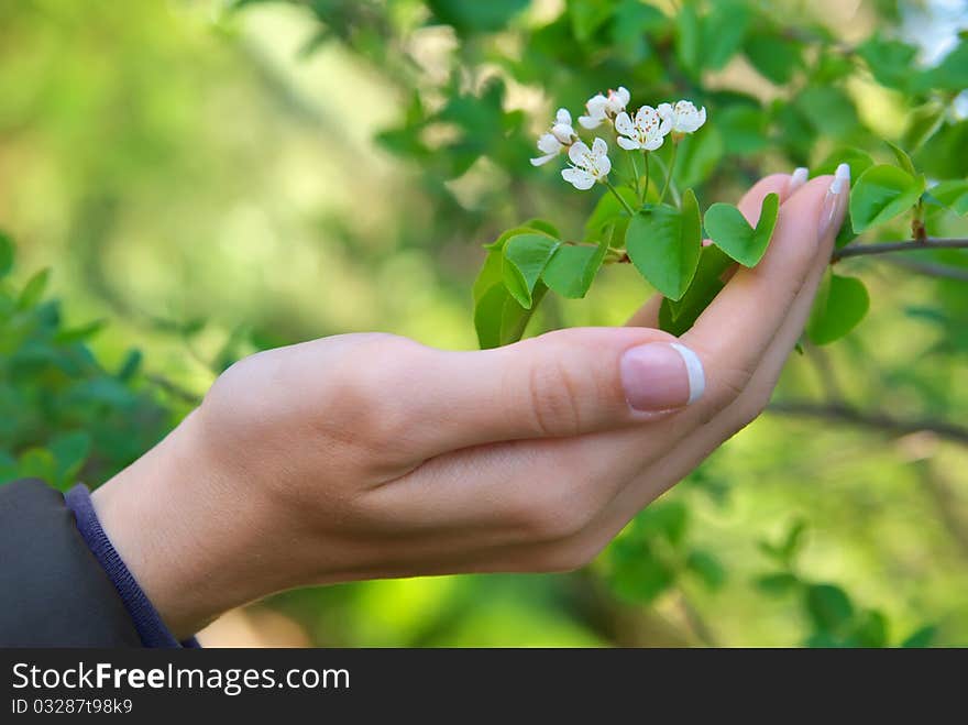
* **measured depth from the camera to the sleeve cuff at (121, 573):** 49.8 cm
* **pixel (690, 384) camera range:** 44.3 cm
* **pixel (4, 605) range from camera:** 47.0 cm
